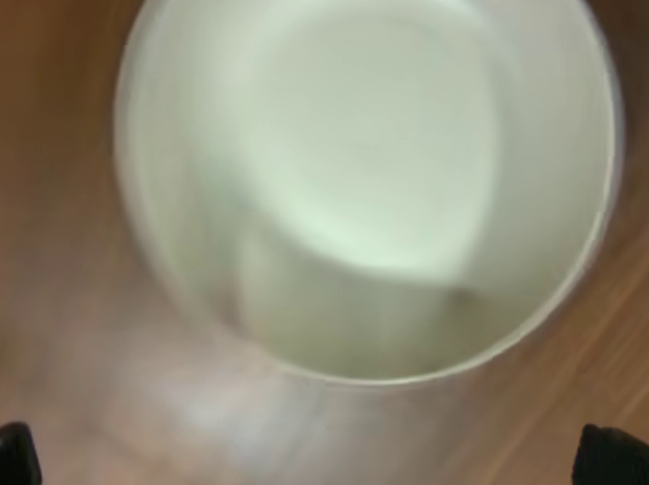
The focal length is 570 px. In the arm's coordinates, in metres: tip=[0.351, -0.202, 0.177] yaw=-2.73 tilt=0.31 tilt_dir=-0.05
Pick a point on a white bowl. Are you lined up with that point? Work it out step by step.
White bowl: pixel (369, 96)
Going straight down, the gripper lands at: (430, 211)
Offset right in the image: about -0.031 m
Offset up in the image: about 0.052 m
Image right, in the arm's axes = (cos(yaw), sin(yaw)) = (cos(-2.73), sin(-2.73)) = (-0.916, -0.400)
Image up, in the arm's axes = (-sin(yaw), cos(yaw)) = (0.400, -0.916)
Move = offset right * image right + offset up * image up = -0.031 * (-0.916, -0.400) + 0.052 * (0.400, -0.916) = (0.049, -0.035) m
New position = tip + move = (0.351, -0.202) + (0.049, -0.035) = (0.400, -0.237) m
Length of the move = sqrt(0.049^2 + (-0.035)^2) = 0.060 m
Lined up (within 0.02 m)? 0.060 >= 0.02, so no
